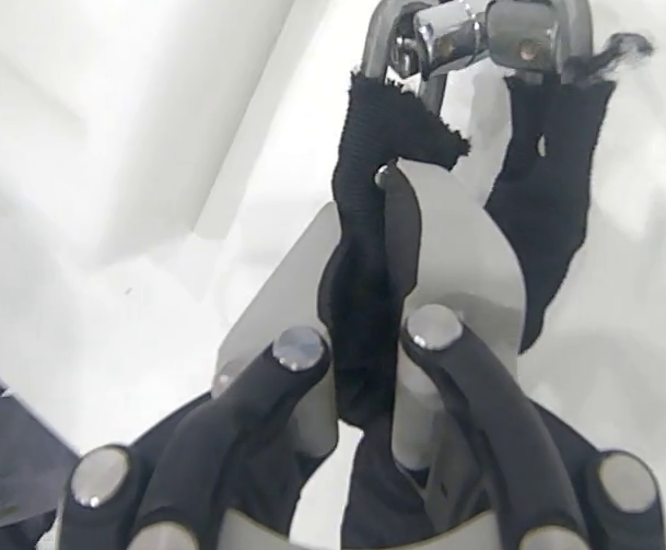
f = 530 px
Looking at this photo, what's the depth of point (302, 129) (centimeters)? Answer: ~18.2cm
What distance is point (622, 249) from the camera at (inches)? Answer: ~5.8in
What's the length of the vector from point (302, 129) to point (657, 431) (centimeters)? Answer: ~15.2cm
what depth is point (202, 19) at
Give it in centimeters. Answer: ~13.7cm
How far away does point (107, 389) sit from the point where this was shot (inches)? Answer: ~11.2in
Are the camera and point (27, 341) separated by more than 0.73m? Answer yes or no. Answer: No
